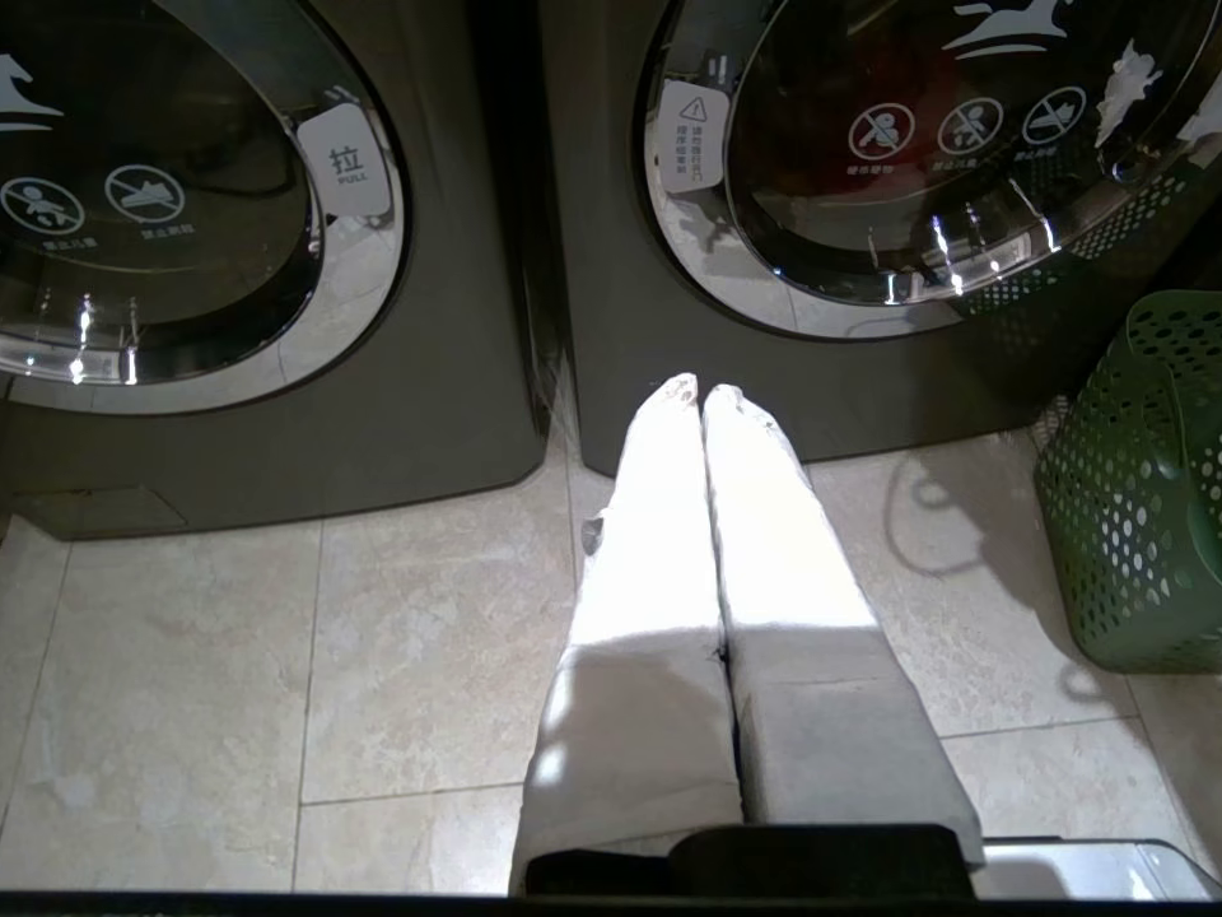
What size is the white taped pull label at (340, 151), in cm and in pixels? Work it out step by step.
Actual size ≈ 9.0 cm
Edges: (327, 111), (363, 216)
Apparent size = sqrt((363 - 327)^2 + (216 - 111)^2) = 111 px
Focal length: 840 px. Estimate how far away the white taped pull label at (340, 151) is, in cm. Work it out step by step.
Distance from the camera = focal length * actual size / apparent size = 840 * 9.0 / 111 = 68.1 cm
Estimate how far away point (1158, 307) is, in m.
0.922
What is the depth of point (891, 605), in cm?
105.1
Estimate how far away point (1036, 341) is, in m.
0.973
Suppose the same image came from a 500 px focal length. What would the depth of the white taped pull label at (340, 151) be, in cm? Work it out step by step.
Distance from the camera = focal length * actual size / apparent size = 500 * 9.0 / 111 = 40.5 cm
